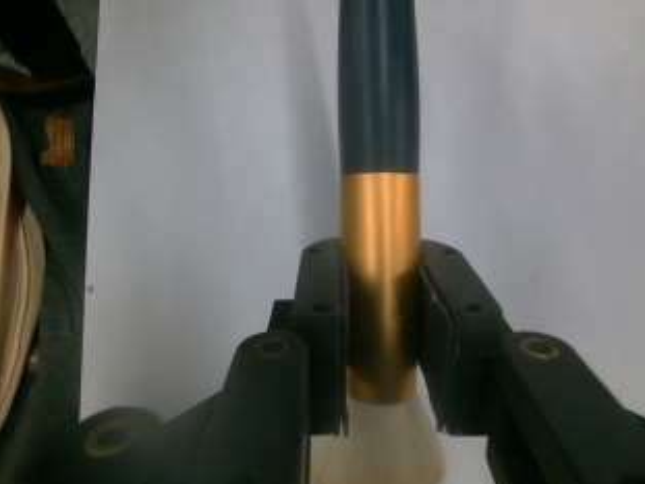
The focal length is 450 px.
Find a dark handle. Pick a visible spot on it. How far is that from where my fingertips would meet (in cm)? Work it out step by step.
Where the fingertips would meet: at (373, 274), depth ≈ 11.2 cm
Dark handle: at (378, 129), depth ≈ 7.4 cm
Forward = object depth − fingertip depth = 7.4 − 11.2 = -3.8 cm
Right of the fingertips ≈ -0.2 cm
Down from the fingertips ≈ -2.6 cm
Distance = √(forward² + right² + down²) = √((-3.8)² + (-0.2)² + (-2.6)²) = 4.6 cm
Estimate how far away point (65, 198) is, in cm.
28.2
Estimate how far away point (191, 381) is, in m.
0.151
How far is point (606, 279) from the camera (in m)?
0.150
